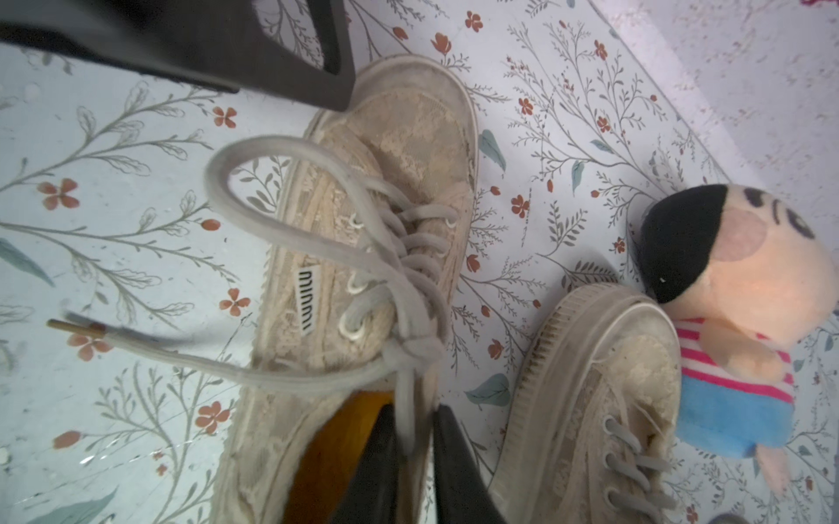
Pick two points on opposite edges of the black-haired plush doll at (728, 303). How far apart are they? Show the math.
Physical size ≈ 15.9 cm
Edge pixels: (690, 443), (760, 190)
Size in the image = sqrt((760 - 690)^2 + (443 - 190)^2) = 263 px
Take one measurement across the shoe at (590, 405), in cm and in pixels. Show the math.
Physical size ≈ 10.3 cm
Edge pixels: (513, 401), (678, 410)
Size in the image = sqrt((678 - 513)^2 + (410 - 401)^2) = 165 px
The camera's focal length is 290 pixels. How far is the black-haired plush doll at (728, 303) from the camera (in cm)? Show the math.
Distance = focal length * physical size / size in the image = 290 * 15.9 / 263 = 17.5 cm
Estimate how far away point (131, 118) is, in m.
0.14
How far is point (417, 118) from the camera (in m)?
0.15
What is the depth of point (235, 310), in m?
0.15
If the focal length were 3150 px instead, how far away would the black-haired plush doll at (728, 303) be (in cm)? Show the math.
Distance = focal length * physical size / size in the image = 3150 * 15.9 / 263 = 190.4 cm
